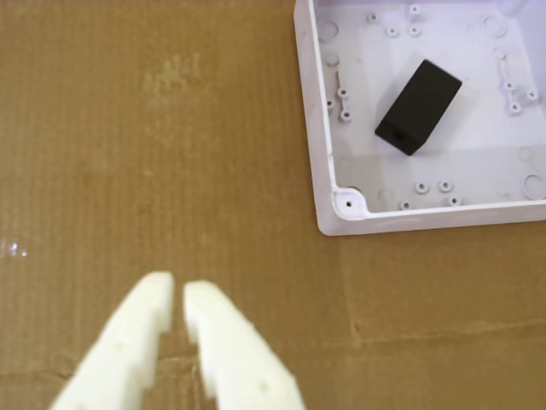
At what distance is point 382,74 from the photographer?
0.311m

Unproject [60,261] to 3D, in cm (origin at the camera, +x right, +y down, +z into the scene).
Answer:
(-8.1, 2.6, 28.1)

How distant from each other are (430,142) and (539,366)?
0.097 m

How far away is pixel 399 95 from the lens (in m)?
0.294

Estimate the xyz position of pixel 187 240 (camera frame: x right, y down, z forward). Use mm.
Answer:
(-34, 18, 285)

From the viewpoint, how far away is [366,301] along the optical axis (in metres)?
0.278

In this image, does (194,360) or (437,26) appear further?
(437,26)

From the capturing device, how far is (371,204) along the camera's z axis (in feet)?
0.948

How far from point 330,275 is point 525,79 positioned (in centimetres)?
12.5

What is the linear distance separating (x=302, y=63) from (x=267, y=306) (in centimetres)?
10.1

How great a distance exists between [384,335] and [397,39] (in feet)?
0.422

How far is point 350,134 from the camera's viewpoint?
29.9 cm

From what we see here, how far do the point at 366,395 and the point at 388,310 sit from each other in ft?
0.108

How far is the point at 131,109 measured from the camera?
0.991 ft

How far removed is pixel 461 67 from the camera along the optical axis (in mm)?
316

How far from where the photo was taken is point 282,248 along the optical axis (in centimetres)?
28.3

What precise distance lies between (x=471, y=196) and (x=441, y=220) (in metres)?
0.029

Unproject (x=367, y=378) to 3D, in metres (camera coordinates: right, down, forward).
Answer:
(0.034, 0.067, 0.267)

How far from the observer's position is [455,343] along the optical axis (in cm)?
27.6
